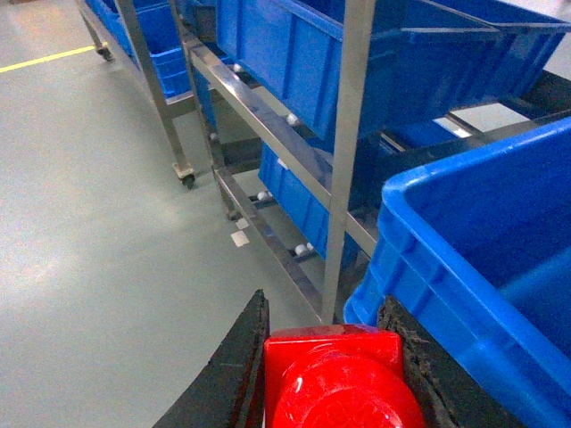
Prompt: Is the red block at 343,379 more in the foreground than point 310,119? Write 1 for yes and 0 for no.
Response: 1

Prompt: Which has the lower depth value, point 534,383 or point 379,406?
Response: Point 379,406

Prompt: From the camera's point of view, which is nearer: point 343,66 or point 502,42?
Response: Point 343,66

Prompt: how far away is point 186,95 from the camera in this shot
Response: 49.4 inches

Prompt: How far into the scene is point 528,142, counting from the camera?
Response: 12.4 inches

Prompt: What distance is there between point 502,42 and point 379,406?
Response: 32.8 inches

